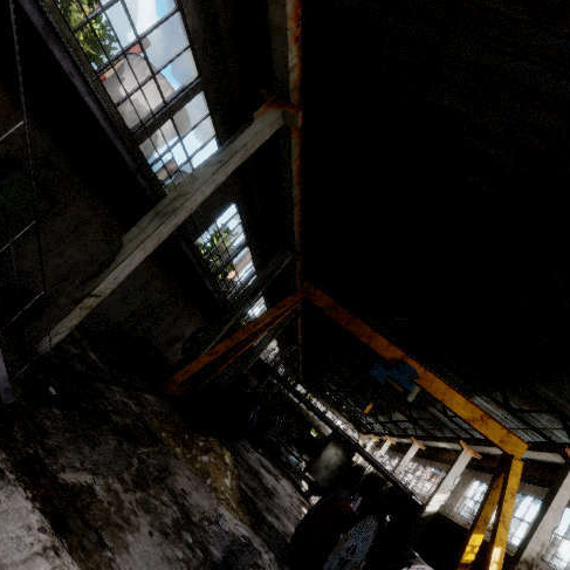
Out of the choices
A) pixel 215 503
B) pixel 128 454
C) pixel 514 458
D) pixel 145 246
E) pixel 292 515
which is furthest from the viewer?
pixel 292 515

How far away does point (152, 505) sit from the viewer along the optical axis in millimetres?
5989

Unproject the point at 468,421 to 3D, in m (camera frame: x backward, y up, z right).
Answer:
(-13.68, -4.69, 6.27)

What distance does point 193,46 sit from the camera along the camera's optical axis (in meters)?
9.17

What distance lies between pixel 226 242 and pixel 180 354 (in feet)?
47.2

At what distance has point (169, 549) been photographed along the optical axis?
17.4 ft

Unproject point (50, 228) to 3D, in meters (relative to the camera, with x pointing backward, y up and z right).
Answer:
(-9.07, 1.44, -6.00)

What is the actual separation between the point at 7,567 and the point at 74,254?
871 centimetres

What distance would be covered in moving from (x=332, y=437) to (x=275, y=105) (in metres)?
10.3

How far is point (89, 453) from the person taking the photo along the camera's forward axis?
5693 millimetres

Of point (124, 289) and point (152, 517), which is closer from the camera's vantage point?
point (152, 517)

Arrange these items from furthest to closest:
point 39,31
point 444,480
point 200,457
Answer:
point 444,480 > point 200,457 > point 39,31

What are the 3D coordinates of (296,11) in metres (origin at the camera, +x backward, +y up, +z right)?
(-7.00, 5.26, 0.20)

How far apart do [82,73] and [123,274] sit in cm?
394

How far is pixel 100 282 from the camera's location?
7304mm

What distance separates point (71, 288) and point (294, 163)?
692cm

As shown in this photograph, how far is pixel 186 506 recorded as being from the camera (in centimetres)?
702

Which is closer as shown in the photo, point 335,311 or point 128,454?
point 128,454

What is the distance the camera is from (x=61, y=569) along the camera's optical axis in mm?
3490

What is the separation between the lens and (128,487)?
581 cm

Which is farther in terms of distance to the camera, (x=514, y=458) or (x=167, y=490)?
(x=514, y=458)

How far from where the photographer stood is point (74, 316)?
23.9ft

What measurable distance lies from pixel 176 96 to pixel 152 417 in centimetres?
871
